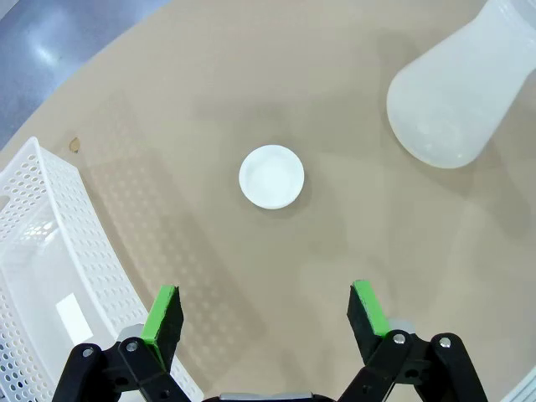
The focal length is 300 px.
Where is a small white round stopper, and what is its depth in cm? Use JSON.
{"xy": [271, 177], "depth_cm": 25.2}
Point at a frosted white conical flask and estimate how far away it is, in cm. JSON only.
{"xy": [456, 101], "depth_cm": 17.0}
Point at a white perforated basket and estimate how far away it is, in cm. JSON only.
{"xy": [51, 251], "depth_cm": 27.1}
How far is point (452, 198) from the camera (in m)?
0.238
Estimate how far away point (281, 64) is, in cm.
27.0
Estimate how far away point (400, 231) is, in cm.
24.0
